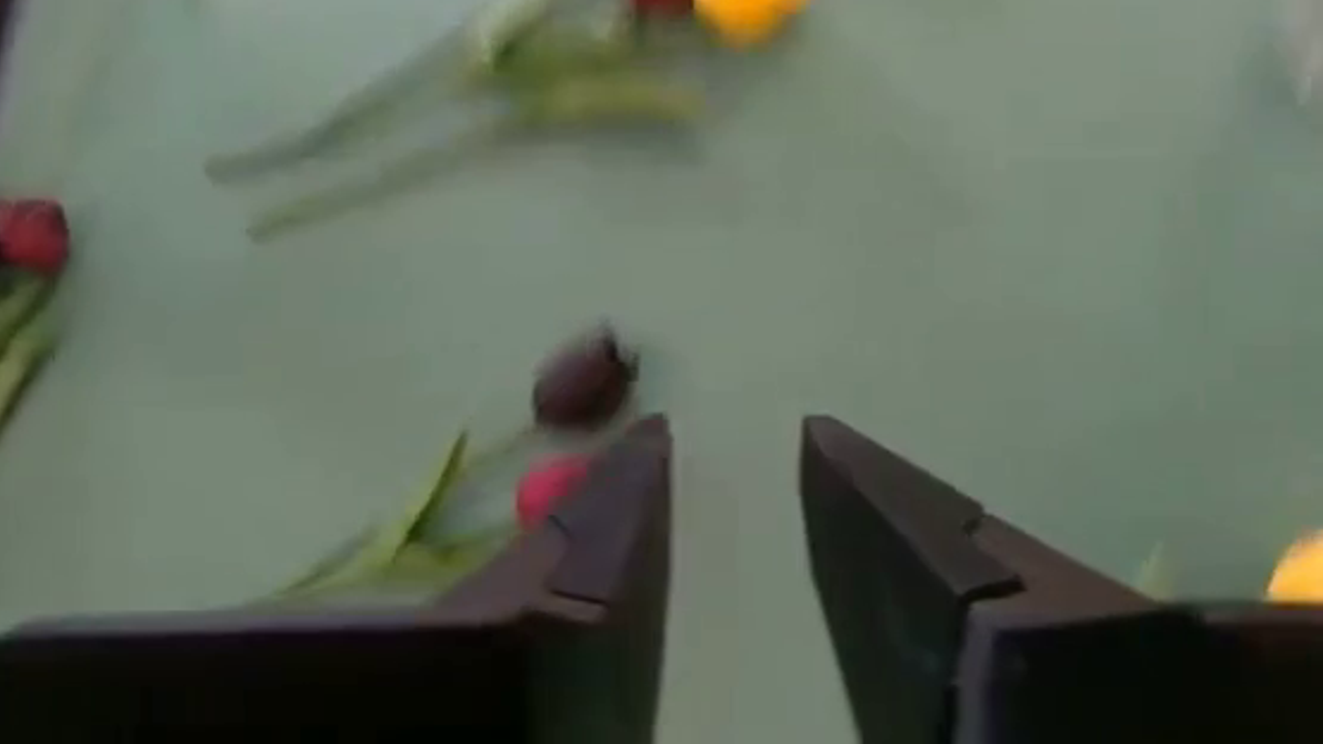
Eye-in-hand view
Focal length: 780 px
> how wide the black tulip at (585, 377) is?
To fit around the black tulip at (585, 377), the fingers should spread 1.7 inches.
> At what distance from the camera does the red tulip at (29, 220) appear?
Measured from the camera, the red tulip at (29, 220) is 18.7 inches away.
